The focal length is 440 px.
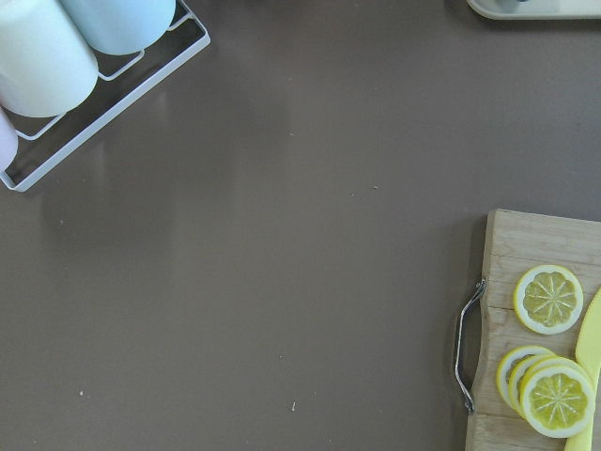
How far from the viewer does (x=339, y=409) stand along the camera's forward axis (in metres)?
0.38

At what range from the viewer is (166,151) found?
0.40 m

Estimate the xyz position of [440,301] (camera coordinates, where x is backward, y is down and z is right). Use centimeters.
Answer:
(-38.8, 6.5, 12.4)

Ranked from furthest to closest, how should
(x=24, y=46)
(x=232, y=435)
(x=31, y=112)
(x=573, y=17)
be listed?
(x=573, y=17)
(x=232, y=435)
(x=31, y=112)
(x=24, y=46)

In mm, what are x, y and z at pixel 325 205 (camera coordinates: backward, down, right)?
(-396, -21, 22)

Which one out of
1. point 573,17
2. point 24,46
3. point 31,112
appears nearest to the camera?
point 24,46

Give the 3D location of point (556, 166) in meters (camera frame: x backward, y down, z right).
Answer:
(-0.398, -0.056, 0.233)

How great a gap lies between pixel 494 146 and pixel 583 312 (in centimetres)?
16.2

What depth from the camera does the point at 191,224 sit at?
395 millimetres

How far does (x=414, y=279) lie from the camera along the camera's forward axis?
39.0 cm

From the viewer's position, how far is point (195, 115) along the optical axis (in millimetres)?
403

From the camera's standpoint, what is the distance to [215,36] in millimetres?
409

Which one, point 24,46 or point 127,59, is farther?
point 127,59

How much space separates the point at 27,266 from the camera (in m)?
0.39

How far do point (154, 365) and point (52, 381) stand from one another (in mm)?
92

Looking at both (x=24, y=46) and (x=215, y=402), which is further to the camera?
(x=215, y=402)

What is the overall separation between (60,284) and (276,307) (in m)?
0.20

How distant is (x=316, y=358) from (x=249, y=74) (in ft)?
0.87

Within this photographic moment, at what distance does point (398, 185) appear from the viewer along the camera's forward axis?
0.40 meters

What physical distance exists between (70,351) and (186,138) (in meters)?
0.22

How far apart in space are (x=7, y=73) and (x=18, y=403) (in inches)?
11.09

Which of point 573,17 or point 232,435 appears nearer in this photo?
point 232,435

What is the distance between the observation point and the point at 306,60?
407 mm
